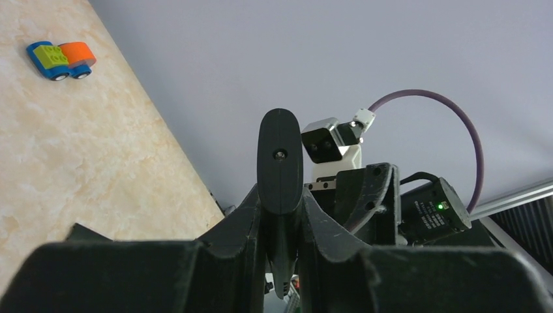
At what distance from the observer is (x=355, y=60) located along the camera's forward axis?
0.70m

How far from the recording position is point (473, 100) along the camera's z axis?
707 millimetres

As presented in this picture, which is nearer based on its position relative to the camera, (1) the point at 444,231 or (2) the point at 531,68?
(1) the point at 444,231

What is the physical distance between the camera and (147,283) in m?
0.03

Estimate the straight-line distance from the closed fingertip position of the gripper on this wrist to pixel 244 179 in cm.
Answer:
70.9

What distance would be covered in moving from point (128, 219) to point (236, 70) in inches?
17.33

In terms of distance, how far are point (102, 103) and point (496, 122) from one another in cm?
93.0

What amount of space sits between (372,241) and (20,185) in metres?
0.45

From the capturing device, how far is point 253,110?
0.77 m

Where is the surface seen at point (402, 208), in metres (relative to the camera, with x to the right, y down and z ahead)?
(0.127, 0.054, 0.295)

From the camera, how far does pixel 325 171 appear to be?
0.30m

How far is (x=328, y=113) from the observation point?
75.5 cm

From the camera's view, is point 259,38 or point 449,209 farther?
point 259,38

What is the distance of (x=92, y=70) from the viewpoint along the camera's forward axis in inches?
22.59

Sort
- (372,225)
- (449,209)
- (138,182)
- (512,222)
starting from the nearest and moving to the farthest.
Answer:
(372,225) < (449,209) < (138,182) < (512,222)

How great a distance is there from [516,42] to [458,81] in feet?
0.46

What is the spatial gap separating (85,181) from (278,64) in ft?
1.62

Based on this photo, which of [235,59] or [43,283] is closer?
[43,283]

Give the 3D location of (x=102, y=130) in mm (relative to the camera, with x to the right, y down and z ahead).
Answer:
(-343, -51, 534)

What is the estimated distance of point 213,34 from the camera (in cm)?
71.1

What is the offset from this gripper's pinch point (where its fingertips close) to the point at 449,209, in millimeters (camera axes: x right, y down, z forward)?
(160, 31, 117)

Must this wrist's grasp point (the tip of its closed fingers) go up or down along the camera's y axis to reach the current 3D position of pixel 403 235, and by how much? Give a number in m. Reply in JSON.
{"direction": "down", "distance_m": 0.063}

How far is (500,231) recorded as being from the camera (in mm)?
2525

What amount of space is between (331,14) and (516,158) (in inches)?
24.48

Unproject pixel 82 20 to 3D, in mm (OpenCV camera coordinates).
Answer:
(-434, -297, 608)

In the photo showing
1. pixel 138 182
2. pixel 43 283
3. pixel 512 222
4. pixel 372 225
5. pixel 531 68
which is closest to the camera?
pixel 43 283

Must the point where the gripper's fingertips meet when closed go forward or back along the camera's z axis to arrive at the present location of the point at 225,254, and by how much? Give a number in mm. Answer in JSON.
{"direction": "back", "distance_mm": 85}
